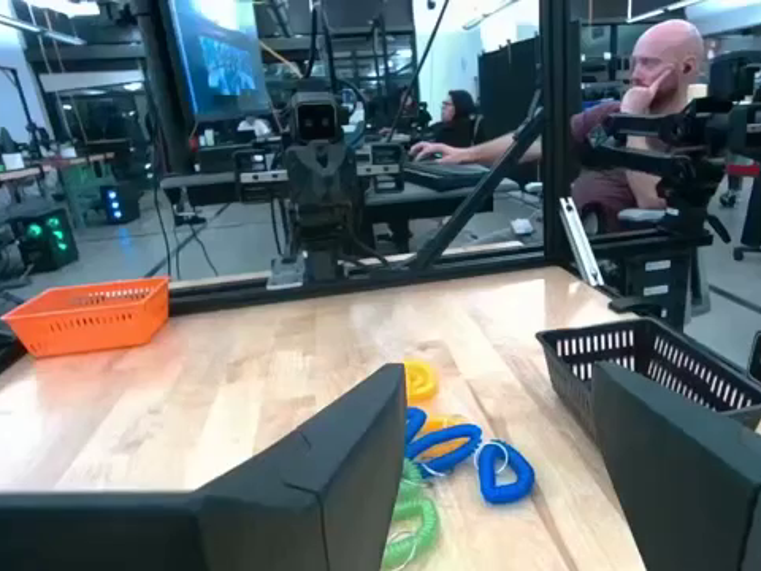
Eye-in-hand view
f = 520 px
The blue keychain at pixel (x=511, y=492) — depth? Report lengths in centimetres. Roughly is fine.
33

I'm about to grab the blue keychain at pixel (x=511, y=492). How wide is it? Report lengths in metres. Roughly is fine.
0.04

